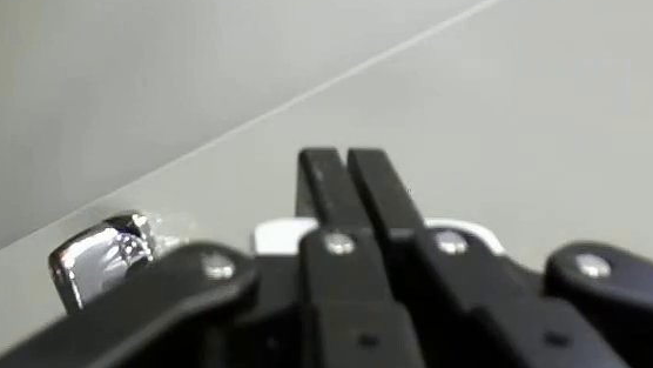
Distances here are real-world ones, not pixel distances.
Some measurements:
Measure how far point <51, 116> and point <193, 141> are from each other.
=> 26.1 cm
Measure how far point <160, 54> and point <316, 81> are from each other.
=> 17.9 cm
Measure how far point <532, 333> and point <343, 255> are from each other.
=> 3.1 cm
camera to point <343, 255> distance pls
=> 12.7 cm
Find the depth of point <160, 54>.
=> 59.2 cm
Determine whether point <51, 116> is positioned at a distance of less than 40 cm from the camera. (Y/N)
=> N
